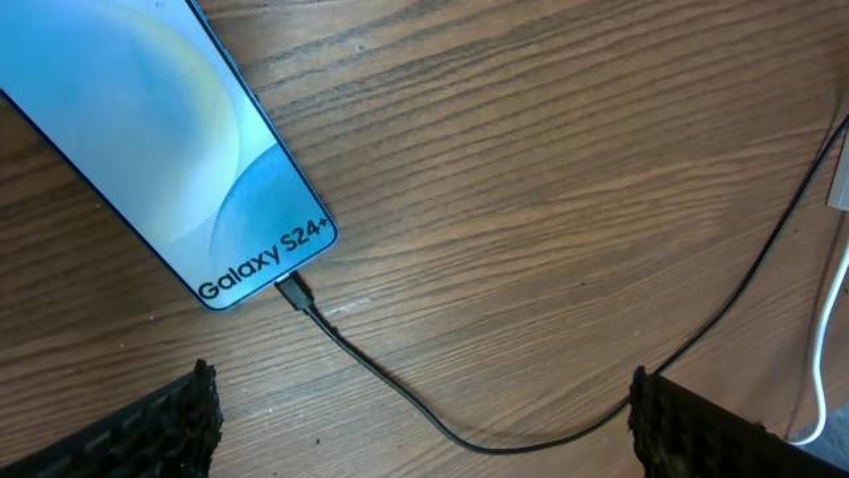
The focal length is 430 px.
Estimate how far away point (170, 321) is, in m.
0.21
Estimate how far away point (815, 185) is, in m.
0.37
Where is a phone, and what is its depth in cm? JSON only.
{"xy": [122, 81], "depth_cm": 16.3}
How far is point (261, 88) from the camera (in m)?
0.19
